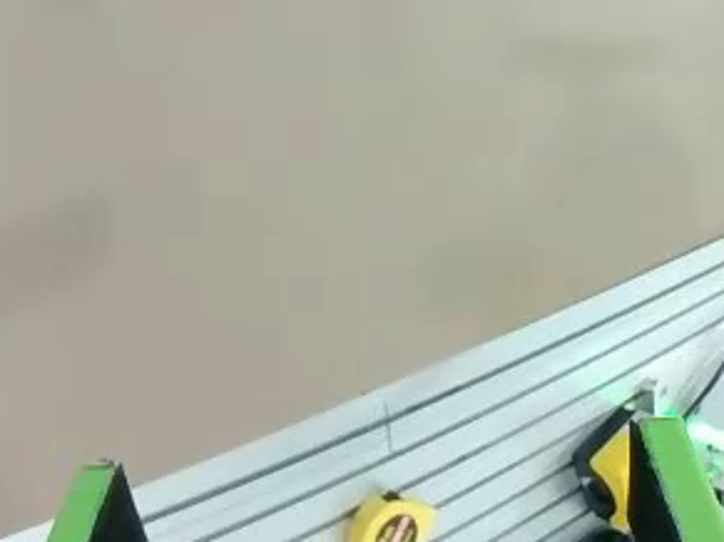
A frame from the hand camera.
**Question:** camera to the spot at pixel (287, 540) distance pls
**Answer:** 61.4 cm.

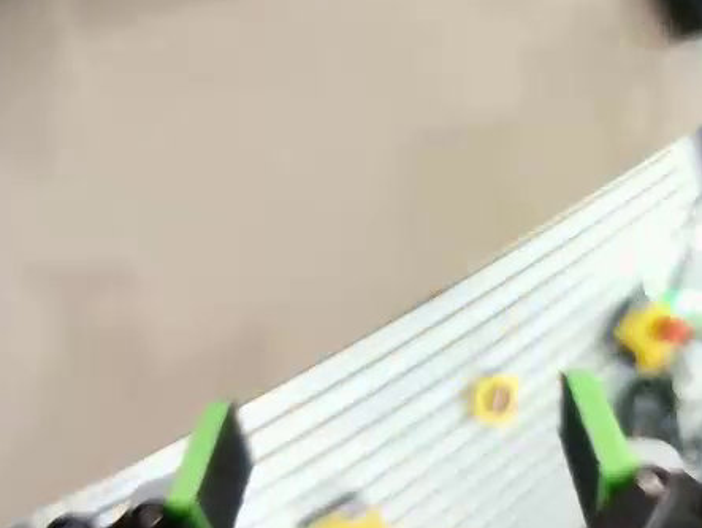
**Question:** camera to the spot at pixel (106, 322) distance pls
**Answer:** 38.8 cm.

